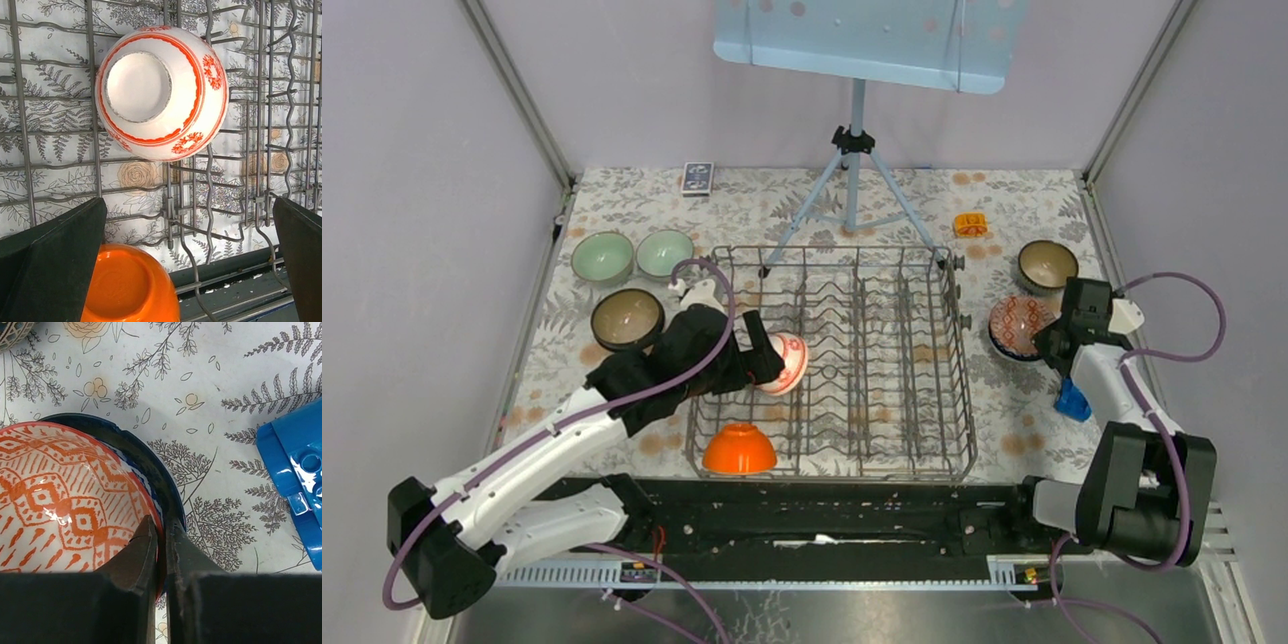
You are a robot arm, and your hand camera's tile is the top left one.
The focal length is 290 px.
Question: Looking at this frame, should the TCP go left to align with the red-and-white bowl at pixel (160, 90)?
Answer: Yes.

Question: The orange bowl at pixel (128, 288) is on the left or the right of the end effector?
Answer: It's left for the orange bowl at pixel (128, 288).

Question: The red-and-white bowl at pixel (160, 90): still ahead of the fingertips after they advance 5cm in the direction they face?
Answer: Yes.

